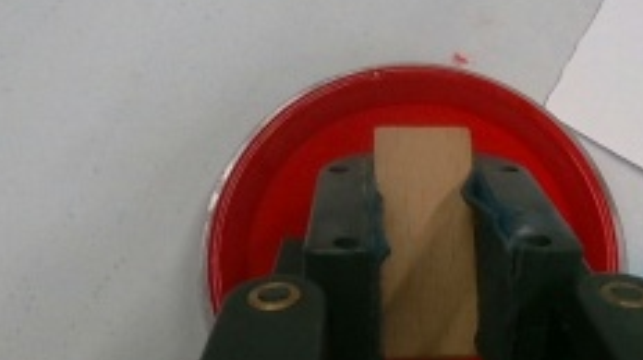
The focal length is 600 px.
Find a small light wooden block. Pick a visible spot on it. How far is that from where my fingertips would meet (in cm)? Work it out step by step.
Where the fingertips would meet: pixel (414, 220), depth: about 10.8 cm
Small light wooden block: pixel (422, 156), depth: about 10.3 cm
Forward = object depth - fingertip depth = 10.3 - 10.8 = -0.5 cm
Right of the fingertips: about 0.1 cm
Down from the fingertips: about -1.1 cm
Total distance = sqrt(forward^2 + right^2 + down^2) = sqrt((-0.5)^2 + 0.1^2 + (-1.1)^2) = 1.2 cm
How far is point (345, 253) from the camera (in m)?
0.080
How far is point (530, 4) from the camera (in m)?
0.141
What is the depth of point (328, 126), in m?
0.120
